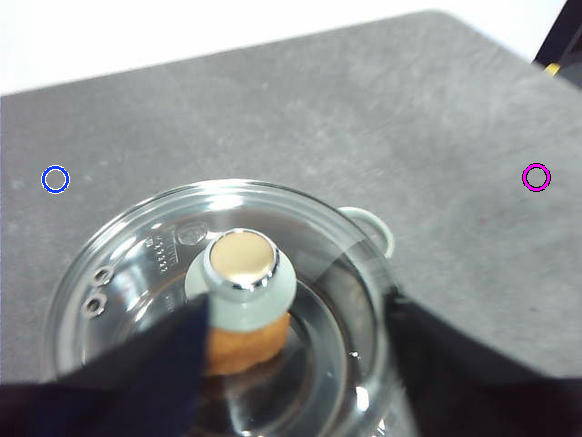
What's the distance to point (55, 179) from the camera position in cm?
It's about 52.6 cm away.
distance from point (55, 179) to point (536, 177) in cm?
Estimated: 67.7 cm.
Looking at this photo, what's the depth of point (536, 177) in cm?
Roughly 62.8 cm from the viewpoint.
